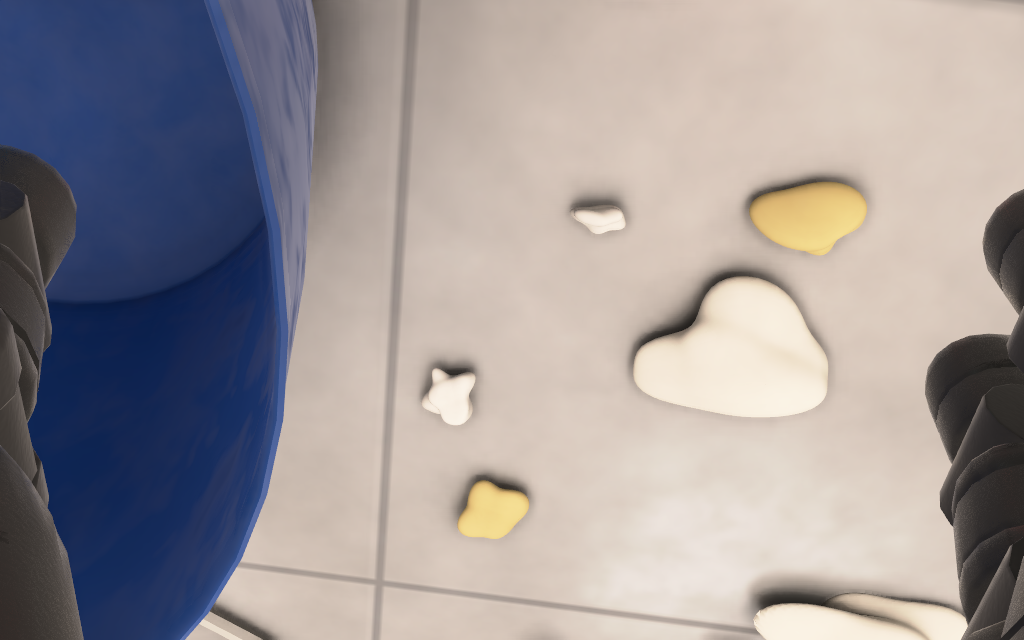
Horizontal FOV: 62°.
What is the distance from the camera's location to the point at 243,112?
24.3cm

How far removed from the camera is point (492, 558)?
81.3 centimetres

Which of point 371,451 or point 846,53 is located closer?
point 846,53

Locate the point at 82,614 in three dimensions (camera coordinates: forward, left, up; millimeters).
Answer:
(438, 222, -152)

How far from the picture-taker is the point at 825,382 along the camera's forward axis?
0.68m

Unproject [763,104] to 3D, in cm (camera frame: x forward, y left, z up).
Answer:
(59.0, -17.5, 15.0)

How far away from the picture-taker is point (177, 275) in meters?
0.67

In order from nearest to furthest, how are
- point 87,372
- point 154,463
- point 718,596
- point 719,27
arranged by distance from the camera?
point 154,463, point 719,27, point 87,372, point 718,596

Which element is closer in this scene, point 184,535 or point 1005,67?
point 184,535

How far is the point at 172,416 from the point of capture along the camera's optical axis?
0.53 metres

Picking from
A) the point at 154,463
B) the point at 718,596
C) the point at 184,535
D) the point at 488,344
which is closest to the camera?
the point at 184,535

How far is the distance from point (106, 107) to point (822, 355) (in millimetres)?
572

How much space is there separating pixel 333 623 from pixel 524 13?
628 millimetres

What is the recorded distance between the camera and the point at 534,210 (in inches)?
25.10

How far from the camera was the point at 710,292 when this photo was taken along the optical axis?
2.117 ft

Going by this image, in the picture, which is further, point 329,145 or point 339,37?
point 329,145

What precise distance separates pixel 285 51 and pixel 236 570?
651mm

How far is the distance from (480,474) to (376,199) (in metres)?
0.27

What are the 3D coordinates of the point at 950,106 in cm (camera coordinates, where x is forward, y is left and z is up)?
(58.3, -30.2, 14.7)

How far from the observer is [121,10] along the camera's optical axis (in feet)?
1.90

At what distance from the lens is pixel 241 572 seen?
84.1 centimetres

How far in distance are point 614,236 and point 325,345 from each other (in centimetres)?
25.6

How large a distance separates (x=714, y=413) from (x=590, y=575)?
0.22 metres
